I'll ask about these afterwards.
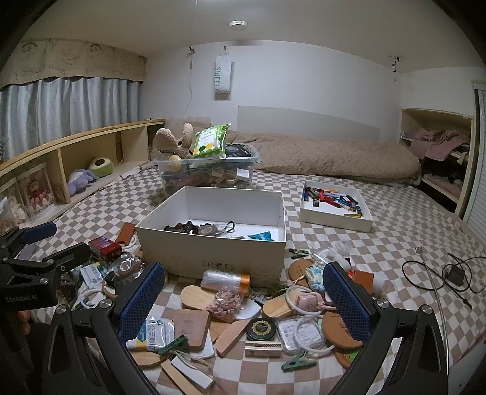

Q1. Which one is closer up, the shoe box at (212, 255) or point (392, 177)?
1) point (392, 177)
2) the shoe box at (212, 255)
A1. 2) the shoe box at (212, 255)

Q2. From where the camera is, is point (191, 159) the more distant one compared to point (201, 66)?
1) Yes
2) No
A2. 2) No

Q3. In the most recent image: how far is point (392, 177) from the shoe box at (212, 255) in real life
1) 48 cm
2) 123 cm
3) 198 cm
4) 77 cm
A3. 2) 123 cm

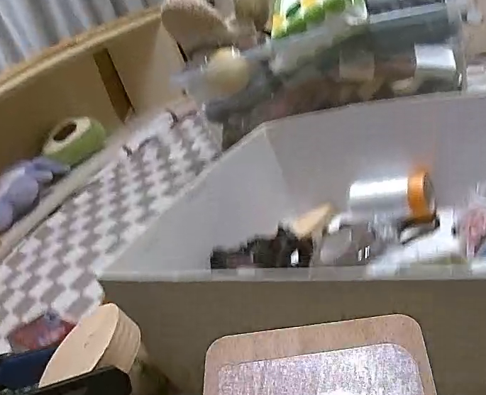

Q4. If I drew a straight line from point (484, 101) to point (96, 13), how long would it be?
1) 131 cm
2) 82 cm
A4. 1) 131 cm

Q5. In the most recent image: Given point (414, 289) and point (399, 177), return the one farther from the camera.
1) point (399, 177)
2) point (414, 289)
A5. 1) point (399, 177)

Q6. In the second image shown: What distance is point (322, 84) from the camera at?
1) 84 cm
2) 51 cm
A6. 2) 51 cm

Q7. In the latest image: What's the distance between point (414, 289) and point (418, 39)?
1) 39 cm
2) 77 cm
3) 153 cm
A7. 1) 39 cm

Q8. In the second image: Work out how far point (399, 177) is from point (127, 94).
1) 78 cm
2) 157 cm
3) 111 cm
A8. 3) 111 cm

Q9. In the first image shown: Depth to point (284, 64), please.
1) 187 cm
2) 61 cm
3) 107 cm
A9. 3) 107 cm

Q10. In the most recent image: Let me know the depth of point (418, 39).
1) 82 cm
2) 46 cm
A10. 2) 46 cm

